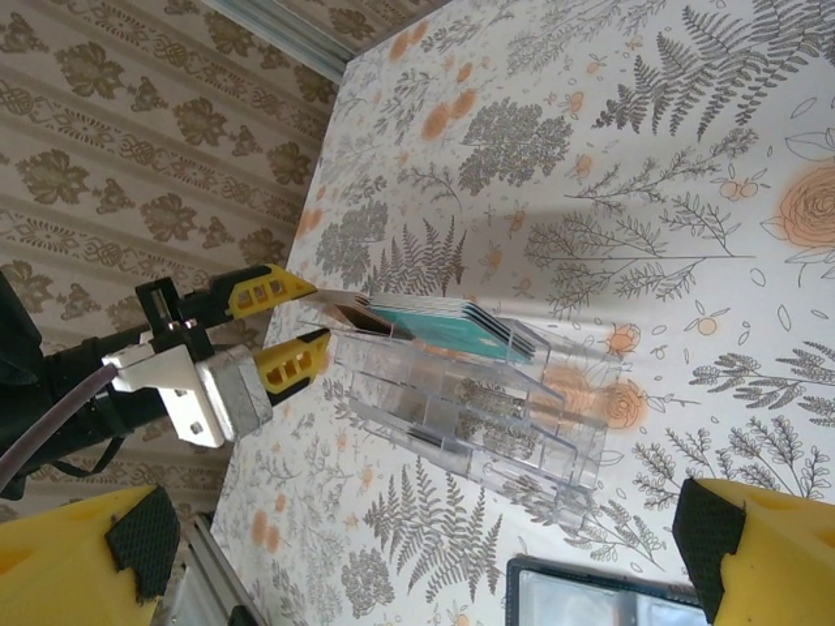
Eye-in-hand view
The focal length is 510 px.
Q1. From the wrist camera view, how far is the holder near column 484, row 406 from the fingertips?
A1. Around 11.2 in, I'd say.

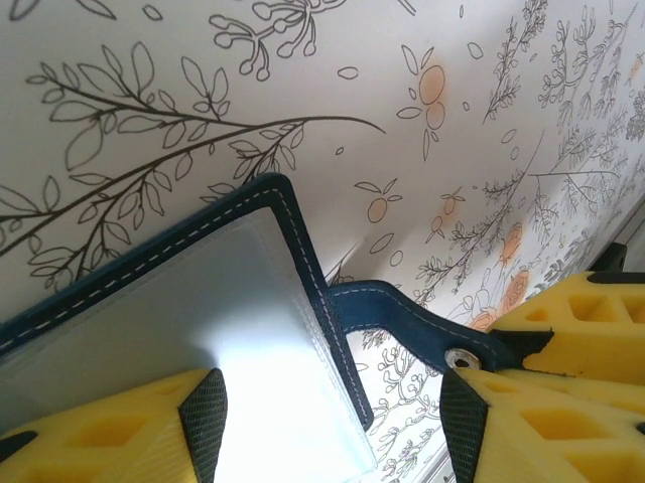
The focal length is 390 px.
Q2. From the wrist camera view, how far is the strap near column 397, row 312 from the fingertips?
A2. Around 1.3 in, I'd say.

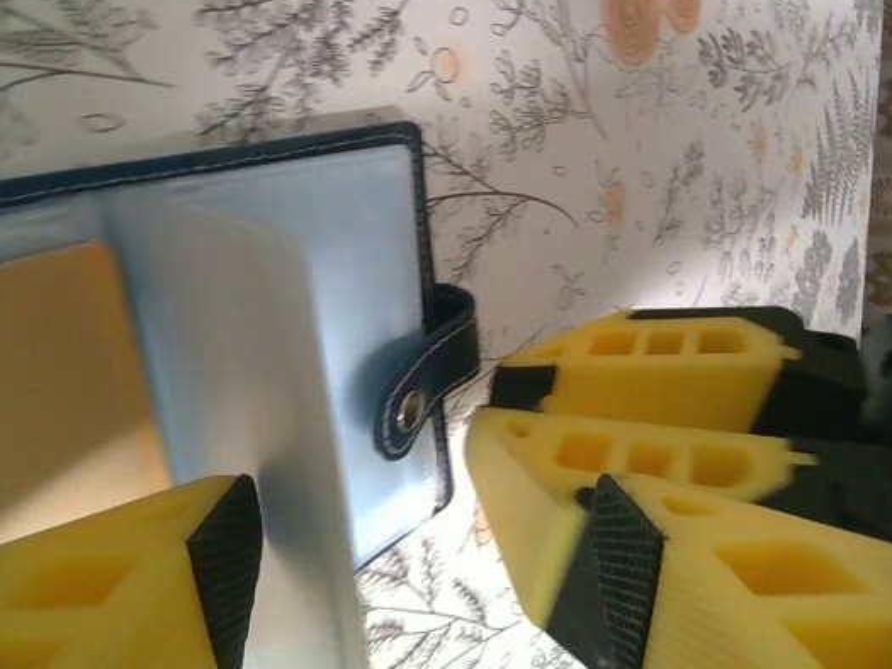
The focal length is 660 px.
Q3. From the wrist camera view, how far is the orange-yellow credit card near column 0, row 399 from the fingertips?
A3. Around 2.6 in, I'd say.

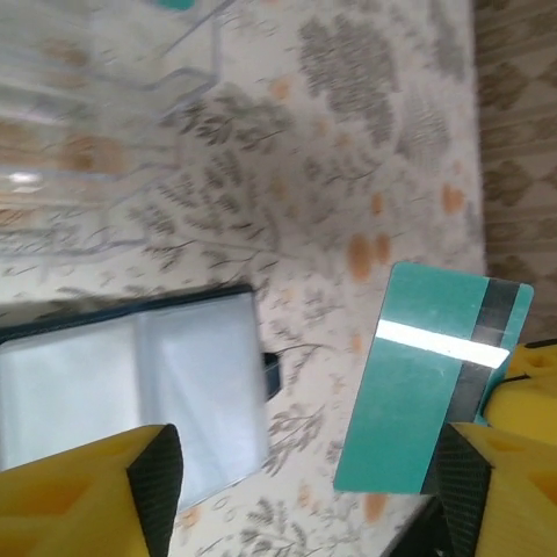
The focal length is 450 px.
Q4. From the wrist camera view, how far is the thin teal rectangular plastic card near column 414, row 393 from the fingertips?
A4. Around 2.8 in, I'd say.

